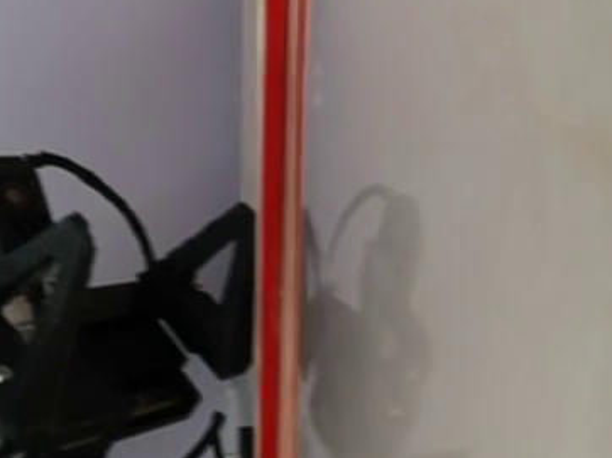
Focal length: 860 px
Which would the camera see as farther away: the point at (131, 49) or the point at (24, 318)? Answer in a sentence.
Given the point at (131, 49) and the point at (24, 318), the farther one from the lens is the point at (131, 49).

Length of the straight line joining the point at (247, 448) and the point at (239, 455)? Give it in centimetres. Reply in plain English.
Straight-line distance, the point at (247, 448) to the point at (239, 455): 1.9 cm.

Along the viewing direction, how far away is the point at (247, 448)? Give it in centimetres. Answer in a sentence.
From the lens, the point at (247, 448) is about 57.2 cm away.

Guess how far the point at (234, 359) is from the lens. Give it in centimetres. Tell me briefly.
The depth of the point at (234, 359) is 39.1 cm.

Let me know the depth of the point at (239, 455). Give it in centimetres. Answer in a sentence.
The z-distance from the camera to the point at (239, 455) is 58.7 cm.

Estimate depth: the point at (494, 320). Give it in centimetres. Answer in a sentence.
Looking through the camera, the point at (494, 320) is about 16.8 cm away.

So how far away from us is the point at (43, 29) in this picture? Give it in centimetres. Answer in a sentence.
The point at (43, 29) has a depth from the camera of 54.9 cm.

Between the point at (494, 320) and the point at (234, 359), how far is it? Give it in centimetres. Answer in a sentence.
The segment joining the point at (234, 359) and the point at (494, 320) has a length of 23.7 cm.

